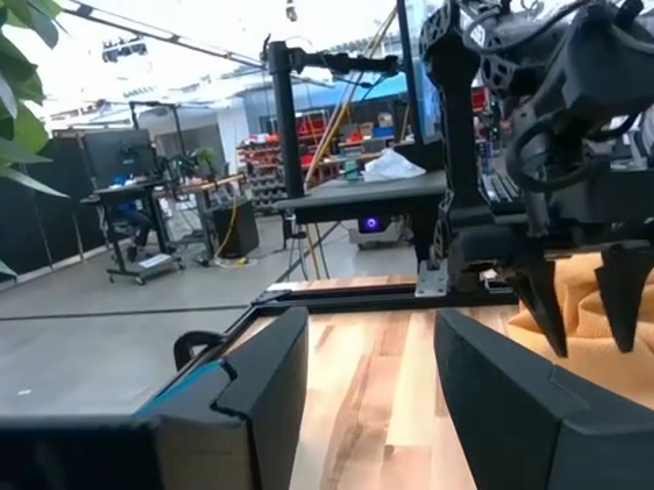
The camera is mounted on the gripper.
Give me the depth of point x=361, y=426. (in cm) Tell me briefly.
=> Along the camera's viewing axis, point x=361, y=426 is 45 cm out.
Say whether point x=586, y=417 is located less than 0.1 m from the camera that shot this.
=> yes
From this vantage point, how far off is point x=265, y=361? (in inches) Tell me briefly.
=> Point x=265, y=361 appears at a camera distance of 3 in.
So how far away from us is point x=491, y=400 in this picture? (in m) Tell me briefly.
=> Point x=491, y=400 appears at a camera distance of 0.07 m.
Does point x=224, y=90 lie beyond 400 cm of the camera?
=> yes
